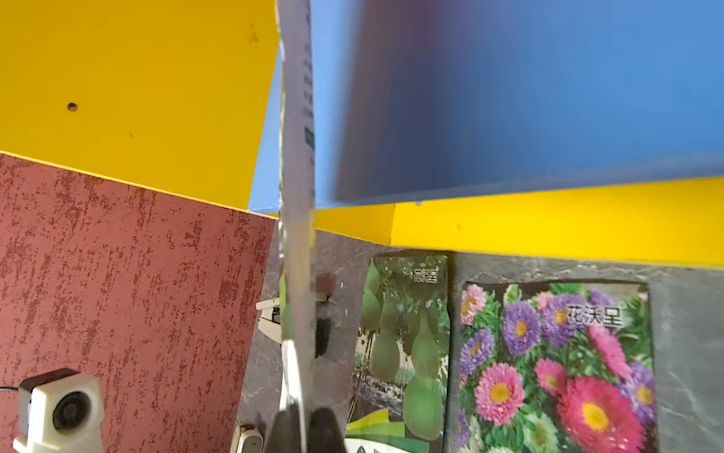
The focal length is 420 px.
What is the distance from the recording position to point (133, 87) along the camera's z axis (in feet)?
0.86

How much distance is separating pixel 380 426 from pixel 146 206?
47.0 centimetres

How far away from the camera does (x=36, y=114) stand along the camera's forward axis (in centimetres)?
23.2

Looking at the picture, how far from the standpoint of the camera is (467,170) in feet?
0.41

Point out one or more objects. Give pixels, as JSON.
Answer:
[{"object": "bag", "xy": [298, 87]}]

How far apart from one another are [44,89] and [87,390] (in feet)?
0.57

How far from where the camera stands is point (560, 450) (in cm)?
24.1

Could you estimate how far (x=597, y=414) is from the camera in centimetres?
23.1

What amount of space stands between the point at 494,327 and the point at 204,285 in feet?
1.68

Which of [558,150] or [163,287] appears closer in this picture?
[558,150]

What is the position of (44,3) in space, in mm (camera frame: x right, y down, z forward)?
(-200, -131, 232)

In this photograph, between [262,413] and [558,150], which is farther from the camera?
[262,413]

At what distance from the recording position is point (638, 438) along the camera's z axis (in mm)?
217

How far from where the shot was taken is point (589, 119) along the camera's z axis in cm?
10.0

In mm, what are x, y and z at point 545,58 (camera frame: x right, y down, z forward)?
(45, -40, 111)

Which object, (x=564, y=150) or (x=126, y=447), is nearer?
(x=564, y=150)

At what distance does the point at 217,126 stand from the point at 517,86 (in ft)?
0.77

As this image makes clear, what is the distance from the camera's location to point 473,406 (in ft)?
0.95
